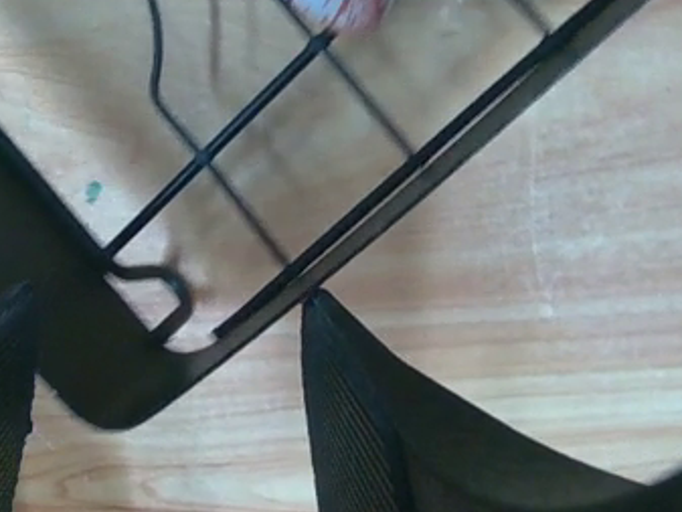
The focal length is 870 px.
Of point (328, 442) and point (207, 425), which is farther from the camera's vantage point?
point (207, 425)

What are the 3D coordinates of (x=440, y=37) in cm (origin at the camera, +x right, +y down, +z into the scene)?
(2.2, -5.1, 20.5)

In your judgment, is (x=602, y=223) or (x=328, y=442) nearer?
(x=328, y=442)

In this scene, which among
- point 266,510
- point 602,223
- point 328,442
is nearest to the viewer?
point 328,442

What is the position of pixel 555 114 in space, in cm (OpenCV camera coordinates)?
(4.8, -3.2, 20.6)

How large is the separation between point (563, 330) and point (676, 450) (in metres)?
0.037

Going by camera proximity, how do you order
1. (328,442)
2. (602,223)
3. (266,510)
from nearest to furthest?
(328,442) < (602,223) < (266,510)

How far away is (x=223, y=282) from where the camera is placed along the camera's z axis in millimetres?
220

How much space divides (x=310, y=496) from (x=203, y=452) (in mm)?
30

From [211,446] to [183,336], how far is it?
3.0cm

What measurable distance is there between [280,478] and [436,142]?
9.4cm

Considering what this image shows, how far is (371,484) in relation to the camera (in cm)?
8.5

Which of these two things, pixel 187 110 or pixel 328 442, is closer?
pixel 328 442

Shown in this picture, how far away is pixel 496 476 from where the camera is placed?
0.077 m

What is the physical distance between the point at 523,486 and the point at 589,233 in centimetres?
14.7

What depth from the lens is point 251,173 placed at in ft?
0.703

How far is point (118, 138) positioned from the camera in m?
0.215

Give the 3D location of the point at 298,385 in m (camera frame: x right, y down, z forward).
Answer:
(-0.012, 0.032, 0.223)

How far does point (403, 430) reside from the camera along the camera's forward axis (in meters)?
0.090

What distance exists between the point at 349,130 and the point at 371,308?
4.4 centimetres

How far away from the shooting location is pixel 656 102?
203 millimetres

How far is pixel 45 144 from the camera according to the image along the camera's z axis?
21.8 cm

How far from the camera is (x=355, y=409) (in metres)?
0.097
